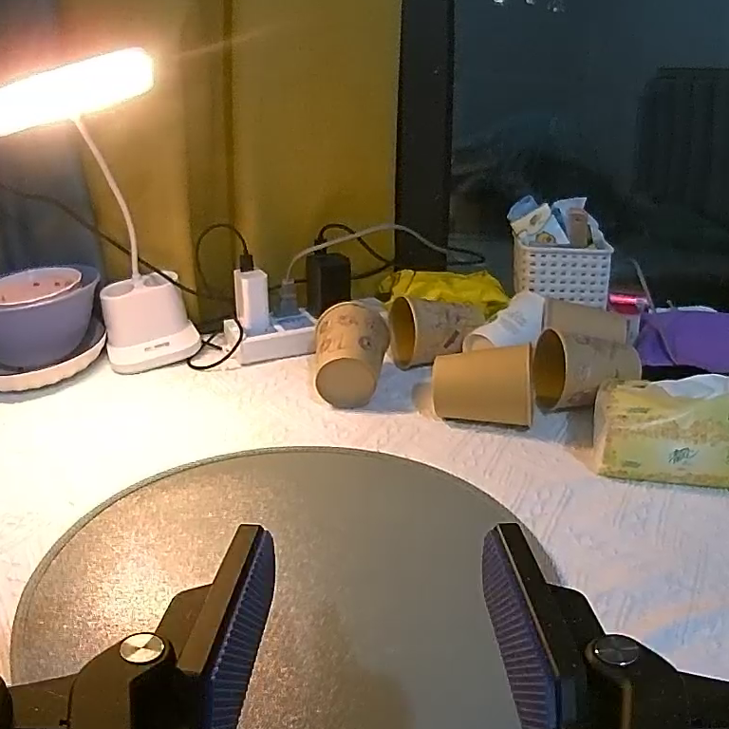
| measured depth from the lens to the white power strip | 23.8 inches |
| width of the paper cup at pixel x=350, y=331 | 2.4 inches |
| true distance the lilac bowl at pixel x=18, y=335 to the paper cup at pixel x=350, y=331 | 13.2 inches |
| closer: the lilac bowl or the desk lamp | the lilac bowl |
